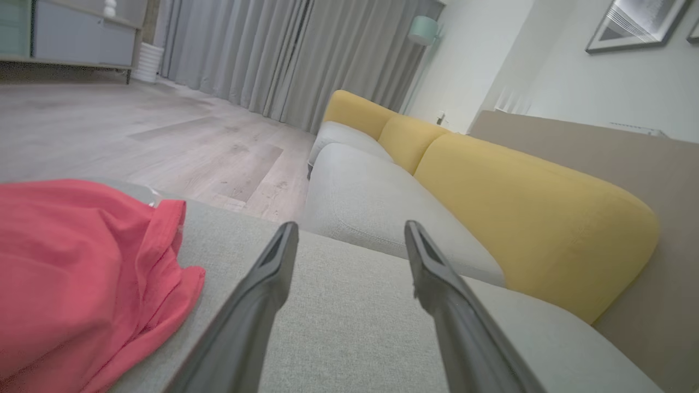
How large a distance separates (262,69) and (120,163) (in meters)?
2.59

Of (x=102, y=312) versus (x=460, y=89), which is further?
(x=460, y=89)

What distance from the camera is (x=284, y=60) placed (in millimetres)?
3218

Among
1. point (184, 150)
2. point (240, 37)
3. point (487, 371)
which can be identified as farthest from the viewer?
point (240, 37)

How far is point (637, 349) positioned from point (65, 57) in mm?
3043

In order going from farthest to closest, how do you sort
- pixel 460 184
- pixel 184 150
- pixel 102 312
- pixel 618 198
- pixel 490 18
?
1. pixel 490 18
2. pixel 184 150
3. pixel 460 184
4. pixel 618 198
5. pixel 102 312

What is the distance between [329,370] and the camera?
227 millimetres

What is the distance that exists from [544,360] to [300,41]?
3677mm

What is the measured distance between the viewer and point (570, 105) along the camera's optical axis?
1454 mm

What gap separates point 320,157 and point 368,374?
128.7cm

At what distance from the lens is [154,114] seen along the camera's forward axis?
71.62 inches

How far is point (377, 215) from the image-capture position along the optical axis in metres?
0.70

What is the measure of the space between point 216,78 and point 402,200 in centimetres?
334.4

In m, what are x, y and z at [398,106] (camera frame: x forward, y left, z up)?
(3.548, -0.662, 1.373)

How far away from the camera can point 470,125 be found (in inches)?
73.27

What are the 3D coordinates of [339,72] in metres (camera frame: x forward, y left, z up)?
(3.327, 0.124, 1.718)

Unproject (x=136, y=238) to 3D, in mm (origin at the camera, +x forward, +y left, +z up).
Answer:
(204, 167, -24)

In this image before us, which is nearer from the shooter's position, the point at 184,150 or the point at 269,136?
the point at 184,150

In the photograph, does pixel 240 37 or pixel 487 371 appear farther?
pixel 240 37

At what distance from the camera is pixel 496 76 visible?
1749mm

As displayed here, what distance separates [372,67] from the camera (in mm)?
3341

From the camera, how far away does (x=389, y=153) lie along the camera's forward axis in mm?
2259

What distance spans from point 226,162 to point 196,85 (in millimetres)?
2379
